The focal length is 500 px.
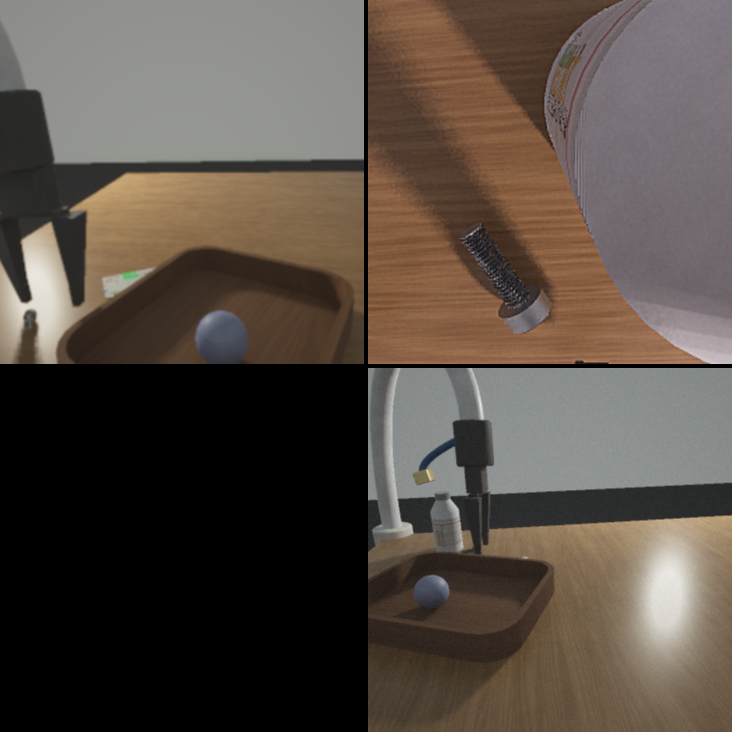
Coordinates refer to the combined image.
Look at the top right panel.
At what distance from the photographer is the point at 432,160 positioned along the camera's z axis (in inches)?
5.74

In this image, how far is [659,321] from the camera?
0.213 feet

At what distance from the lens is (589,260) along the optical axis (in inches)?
6.20

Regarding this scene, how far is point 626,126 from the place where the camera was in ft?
0.188

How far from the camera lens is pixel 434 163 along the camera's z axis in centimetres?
14.6

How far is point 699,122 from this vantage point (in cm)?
5.0

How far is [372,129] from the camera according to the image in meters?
0.142

